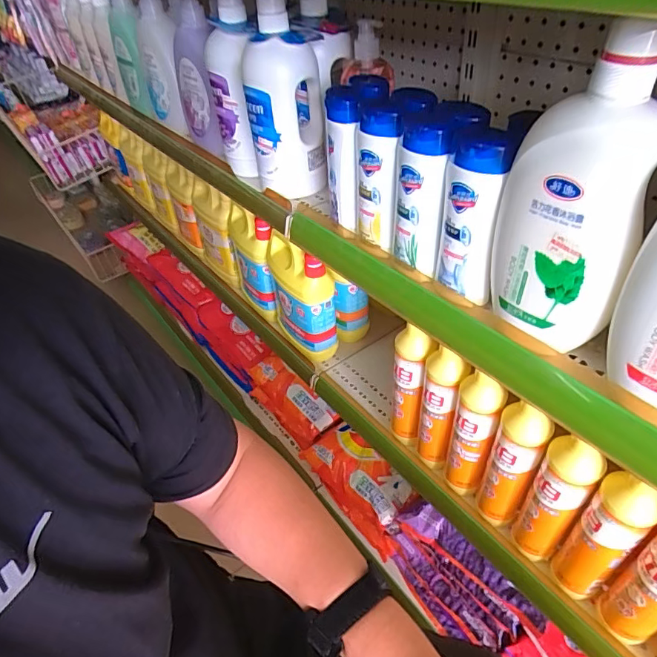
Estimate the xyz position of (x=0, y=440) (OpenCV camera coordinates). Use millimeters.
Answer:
(-134, 46, 190)

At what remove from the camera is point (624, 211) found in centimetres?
31.7

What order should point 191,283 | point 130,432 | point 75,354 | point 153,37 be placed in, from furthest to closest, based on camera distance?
point 191,283
point 153,37
point 130,432
point 75,354

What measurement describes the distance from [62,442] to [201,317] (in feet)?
3.868

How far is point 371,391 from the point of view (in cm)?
81.1

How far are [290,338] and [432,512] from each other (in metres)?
0.396

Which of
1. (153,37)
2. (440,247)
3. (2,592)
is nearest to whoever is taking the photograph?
(2,592)

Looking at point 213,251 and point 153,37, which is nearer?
point 153,37

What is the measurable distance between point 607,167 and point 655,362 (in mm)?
136

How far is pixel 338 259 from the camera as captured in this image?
571 millimetres

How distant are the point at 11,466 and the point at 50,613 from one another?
65 millimetres

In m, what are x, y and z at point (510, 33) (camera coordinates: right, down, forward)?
(0.238, -0.384, 0.644)

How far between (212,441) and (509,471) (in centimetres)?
35.2

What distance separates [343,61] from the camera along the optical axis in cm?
65.2

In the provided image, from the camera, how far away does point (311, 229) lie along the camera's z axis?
0.611m

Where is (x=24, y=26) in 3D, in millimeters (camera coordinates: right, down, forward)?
(-1048, -1035, 1684)

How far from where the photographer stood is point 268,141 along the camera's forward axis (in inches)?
24.35

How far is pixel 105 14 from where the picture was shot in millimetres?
948

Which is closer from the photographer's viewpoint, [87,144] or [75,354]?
[75,354]

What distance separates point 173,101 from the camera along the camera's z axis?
2.747 ft

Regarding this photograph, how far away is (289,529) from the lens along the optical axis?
0.374 m

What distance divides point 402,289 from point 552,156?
206 mm

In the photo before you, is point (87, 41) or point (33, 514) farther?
point (87, 41)
